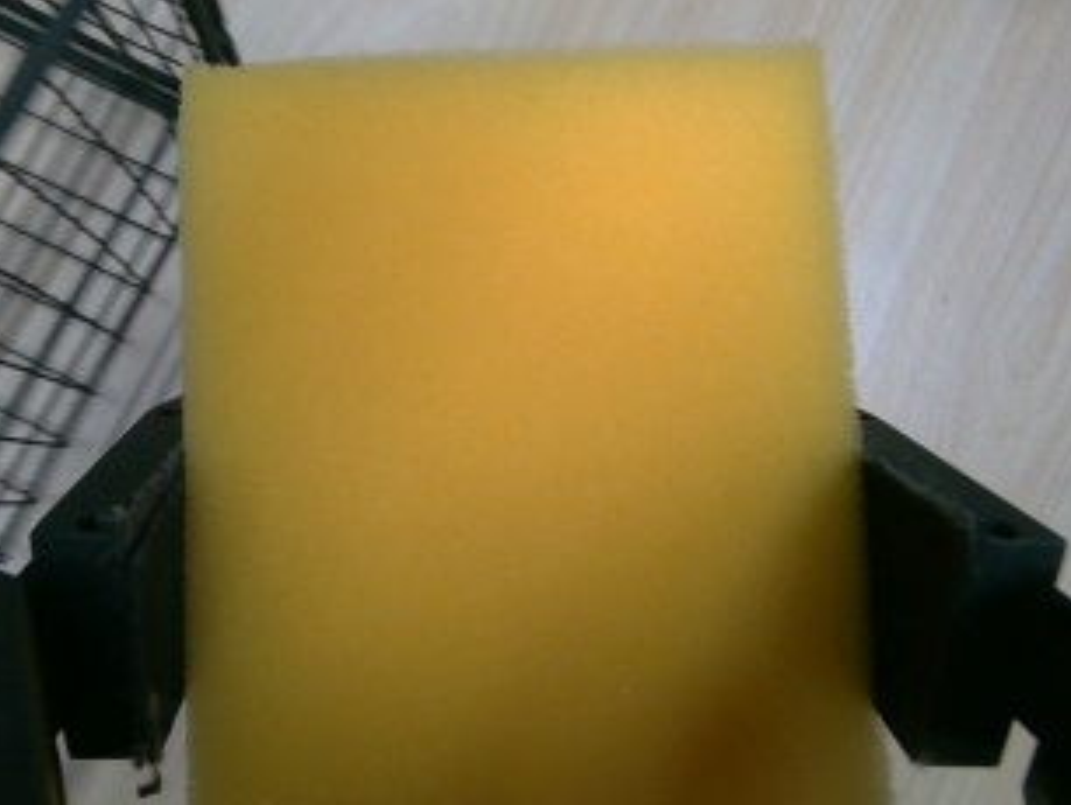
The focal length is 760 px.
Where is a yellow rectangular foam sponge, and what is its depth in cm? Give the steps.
Position in the image: (523, 568)
Endpoints: (186, 434), (851, 426)
Apparent span = √((851 − 186)² + (434 − 426)²) = 665 px
Real span ≈ 6.8 cm
Distance = focal length × real span / apparent span = 760 × 6.8 / 665 = 7.8 cm
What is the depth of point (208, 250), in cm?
7.5
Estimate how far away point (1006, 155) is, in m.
0.189
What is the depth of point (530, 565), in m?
0.074
